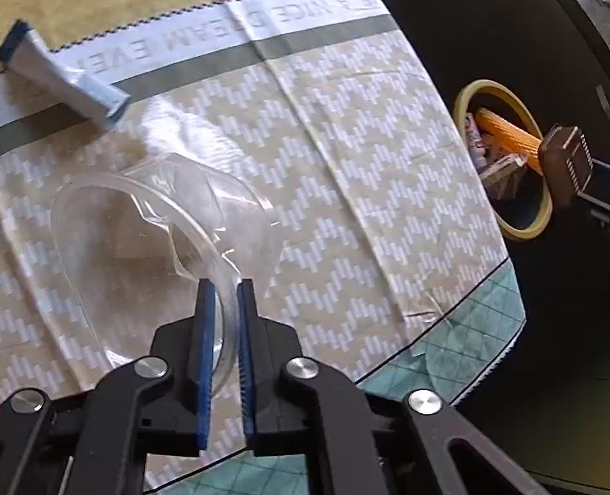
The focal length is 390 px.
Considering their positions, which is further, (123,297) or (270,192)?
(270,192)

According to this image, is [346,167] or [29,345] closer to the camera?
[29,345]

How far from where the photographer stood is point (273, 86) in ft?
1.012

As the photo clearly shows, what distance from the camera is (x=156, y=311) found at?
0.172m

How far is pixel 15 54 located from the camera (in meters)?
0.211

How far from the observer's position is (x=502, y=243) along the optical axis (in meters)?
0.398

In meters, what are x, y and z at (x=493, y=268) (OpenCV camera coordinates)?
(0.204, 0.027, 0.388)

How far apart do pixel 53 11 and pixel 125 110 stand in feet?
0.413

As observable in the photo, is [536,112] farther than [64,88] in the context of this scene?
Yes

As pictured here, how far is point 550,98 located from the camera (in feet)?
2.392

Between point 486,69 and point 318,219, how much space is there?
0.750m

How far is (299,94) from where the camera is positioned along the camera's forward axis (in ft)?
1.040

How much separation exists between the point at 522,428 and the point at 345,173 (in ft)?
3.617

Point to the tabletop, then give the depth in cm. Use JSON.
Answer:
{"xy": [356, 134], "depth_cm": 33.5}

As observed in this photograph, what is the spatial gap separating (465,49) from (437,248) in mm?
676

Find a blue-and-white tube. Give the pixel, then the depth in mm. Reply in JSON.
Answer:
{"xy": [61, 77], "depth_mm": 215}

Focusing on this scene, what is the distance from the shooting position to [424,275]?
34.6 cm

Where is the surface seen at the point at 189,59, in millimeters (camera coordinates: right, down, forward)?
(-90, -152, 282)

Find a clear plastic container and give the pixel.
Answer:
[164,224]

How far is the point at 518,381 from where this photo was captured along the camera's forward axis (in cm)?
113.4
